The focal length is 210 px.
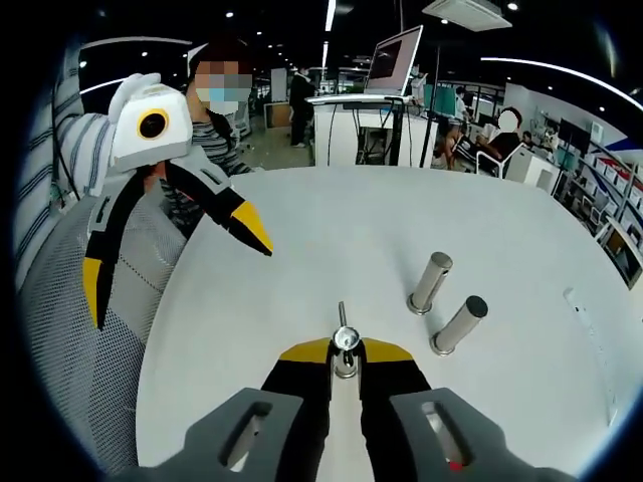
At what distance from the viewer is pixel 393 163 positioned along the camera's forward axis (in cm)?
73.4

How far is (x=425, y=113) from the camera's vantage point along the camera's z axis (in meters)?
1.423

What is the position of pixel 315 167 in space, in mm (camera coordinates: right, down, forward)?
(-43, -185, 476)

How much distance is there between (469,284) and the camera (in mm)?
215

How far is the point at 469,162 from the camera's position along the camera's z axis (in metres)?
1.668

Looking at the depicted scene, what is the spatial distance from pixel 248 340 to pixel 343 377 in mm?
88

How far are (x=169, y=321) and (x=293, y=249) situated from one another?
0.175 metres

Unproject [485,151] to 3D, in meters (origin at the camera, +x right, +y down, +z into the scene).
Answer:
(1.478, -0.930, 1.544)

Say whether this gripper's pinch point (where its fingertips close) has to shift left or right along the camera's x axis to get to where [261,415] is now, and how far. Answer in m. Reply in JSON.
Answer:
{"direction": "left", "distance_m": 0.028}

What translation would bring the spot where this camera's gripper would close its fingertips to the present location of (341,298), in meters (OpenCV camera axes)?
(0.002, -0.010, 0.079)

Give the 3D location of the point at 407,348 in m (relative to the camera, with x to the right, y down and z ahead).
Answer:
(0.063, 0.090, 0.163)

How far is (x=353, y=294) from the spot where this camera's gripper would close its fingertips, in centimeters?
8.6

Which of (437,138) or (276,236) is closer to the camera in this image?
(276,236)

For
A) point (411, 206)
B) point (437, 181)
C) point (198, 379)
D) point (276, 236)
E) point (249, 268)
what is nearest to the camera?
point (198, 379)

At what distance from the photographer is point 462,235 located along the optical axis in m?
0.288

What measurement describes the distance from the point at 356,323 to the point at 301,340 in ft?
0.168

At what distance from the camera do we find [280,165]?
2646mm

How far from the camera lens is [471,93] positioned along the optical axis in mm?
3227

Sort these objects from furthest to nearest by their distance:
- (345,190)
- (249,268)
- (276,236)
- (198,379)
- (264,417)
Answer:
1. (345,190)
2. (276,236)
3. (249,268)
4. (198,379)
5. (264,417)

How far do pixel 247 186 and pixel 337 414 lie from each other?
1.371 feet

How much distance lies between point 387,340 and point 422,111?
6.368 feet

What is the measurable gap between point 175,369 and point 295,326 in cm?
13.0

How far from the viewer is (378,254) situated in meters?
0.254

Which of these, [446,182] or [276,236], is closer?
[276,236]

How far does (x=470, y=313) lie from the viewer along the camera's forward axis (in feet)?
0.387

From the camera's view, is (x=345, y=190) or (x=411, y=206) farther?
(x=345, y=190)

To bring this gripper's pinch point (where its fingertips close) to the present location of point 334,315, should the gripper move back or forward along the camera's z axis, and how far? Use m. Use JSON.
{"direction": "forward", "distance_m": 0.065}
